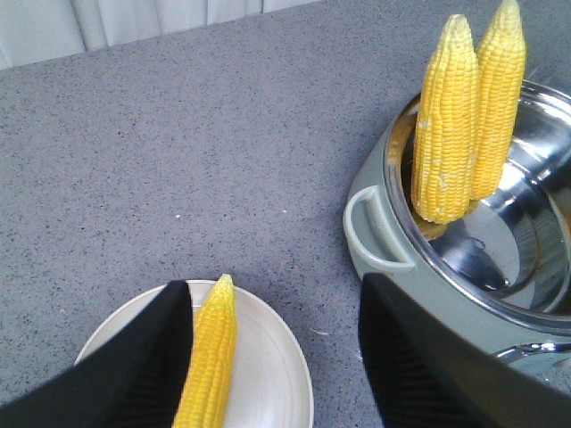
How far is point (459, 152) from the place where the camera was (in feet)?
1.197

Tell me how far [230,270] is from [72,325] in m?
0.145

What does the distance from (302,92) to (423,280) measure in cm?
30.3

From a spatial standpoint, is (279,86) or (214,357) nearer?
(214,357)

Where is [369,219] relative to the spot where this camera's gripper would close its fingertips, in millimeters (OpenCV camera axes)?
(76, -11, 233)

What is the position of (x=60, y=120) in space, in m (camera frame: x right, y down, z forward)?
(-0.234, -0.082, 0.486)

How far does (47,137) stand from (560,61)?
2.221 ft

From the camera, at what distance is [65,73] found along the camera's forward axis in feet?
1.697

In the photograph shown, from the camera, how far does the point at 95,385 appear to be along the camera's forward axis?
6.8 cm

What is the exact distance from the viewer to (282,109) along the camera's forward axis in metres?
0.532

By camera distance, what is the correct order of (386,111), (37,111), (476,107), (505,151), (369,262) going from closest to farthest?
(369,262) → (476,107) → (505,151) → (37,111) → (386,111)

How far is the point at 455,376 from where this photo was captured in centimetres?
7.3

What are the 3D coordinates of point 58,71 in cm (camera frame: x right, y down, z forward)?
(-25.1, -14.4, 51.7)

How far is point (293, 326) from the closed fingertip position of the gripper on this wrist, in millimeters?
301

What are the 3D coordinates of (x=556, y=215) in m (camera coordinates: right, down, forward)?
(0.276, 0.019, 0.436)

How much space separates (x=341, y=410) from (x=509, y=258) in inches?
8.79

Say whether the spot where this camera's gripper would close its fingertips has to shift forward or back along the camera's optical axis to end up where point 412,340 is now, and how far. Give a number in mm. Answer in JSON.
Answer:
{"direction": "back", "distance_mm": 34}

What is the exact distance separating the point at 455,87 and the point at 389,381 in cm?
29.4

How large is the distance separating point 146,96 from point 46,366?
29.8cm

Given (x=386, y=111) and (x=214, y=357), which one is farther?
(x=386, y=111)

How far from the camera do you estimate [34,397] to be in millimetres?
64

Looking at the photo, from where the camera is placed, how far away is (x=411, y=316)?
0.094 metres

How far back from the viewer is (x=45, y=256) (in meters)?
0.414

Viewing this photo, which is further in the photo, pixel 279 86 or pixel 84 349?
pixel 279 86

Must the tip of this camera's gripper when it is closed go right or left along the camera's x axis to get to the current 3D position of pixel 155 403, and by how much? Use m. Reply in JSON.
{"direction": "left", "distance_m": 0.022}

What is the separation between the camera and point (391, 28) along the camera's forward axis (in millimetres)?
625

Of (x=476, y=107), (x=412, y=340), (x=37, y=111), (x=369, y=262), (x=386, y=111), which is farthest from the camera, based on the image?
(x=386, y=111)
